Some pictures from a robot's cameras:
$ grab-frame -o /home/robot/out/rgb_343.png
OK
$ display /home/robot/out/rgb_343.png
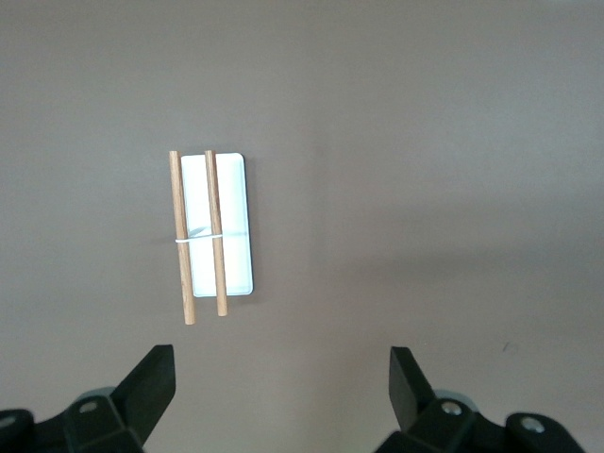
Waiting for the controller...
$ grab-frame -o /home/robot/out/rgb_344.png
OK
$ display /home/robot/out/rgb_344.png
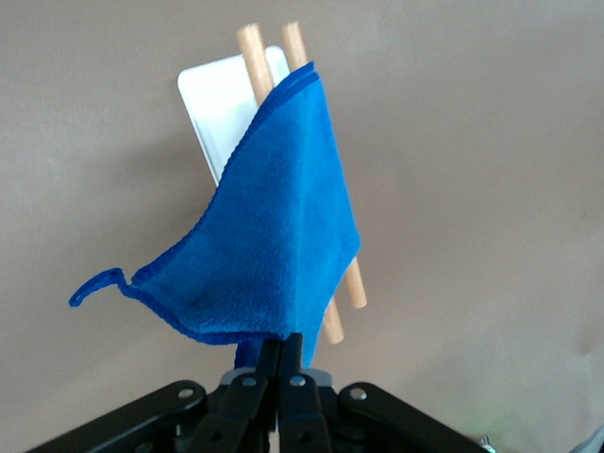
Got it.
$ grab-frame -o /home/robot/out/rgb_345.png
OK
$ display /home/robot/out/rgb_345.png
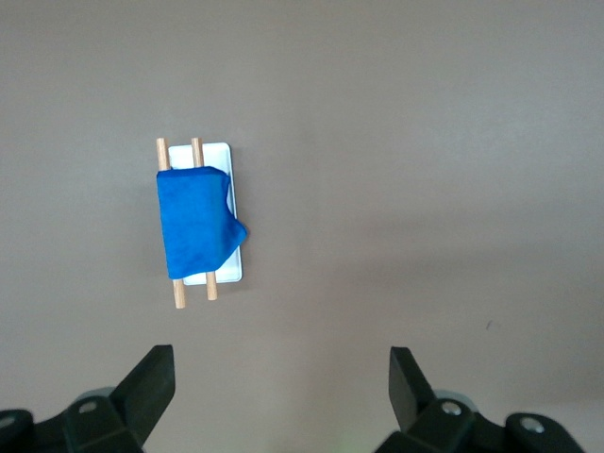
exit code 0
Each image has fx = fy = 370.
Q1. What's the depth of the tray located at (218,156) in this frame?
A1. 61.6 centimetres.

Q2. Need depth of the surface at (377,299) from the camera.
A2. 66.5 centimetres.

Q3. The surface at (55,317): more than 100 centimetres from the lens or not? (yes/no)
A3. No.

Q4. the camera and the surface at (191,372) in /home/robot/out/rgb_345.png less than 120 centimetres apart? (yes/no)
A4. Yes.

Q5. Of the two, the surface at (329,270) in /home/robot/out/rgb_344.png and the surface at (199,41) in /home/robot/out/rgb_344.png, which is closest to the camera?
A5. The surface at (329,270) in /home/robot/out/rgb_344.png.

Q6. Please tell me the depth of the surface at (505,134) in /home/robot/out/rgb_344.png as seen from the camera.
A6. 50.1 centimetres.

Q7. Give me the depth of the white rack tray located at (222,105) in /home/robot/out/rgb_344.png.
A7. 33.9 centimetres.

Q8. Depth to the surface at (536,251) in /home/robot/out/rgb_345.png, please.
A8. 66.2 centimetres.

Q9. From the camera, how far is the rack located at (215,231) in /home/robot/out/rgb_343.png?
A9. 52.8 centimetres.

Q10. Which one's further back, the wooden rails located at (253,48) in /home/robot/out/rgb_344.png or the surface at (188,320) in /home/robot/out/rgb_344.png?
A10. The wooden rails located at (253,48) in /home/robot/out/rgb_344.png.

